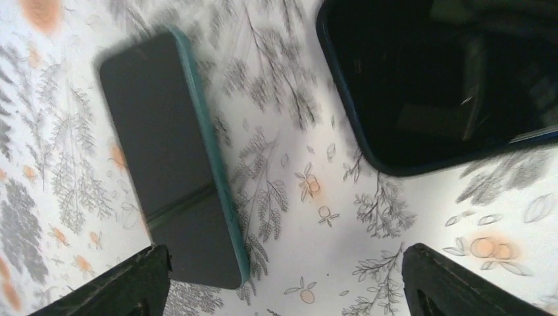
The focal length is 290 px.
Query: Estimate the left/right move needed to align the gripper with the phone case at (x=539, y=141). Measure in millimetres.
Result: right 80 millimetres
